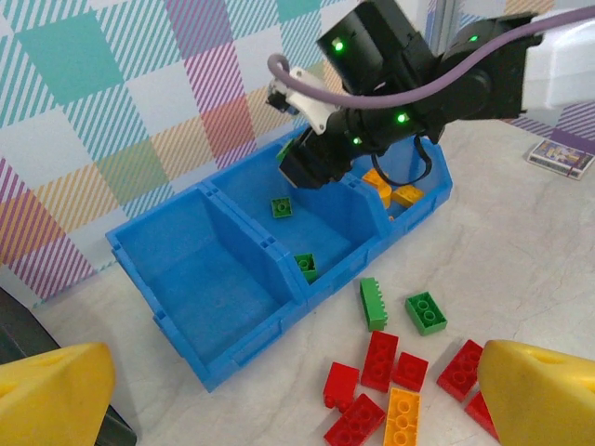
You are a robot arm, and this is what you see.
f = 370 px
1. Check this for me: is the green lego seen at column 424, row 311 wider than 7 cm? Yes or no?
no
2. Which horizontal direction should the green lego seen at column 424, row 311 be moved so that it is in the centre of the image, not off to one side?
left
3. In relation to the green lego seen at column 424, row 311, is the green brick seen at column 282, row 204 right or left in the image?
left
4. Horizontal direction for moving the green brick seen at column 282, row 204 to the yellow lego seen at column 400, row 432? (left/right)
right
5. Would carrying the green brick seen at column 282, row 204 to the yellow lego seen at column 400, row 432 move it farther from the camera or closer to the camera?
closer
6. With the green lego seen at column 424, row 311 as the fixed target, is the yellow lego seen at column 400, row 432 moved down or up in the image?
up
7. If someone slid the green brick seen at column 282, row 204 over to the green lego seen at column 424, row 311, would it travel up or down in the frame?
down
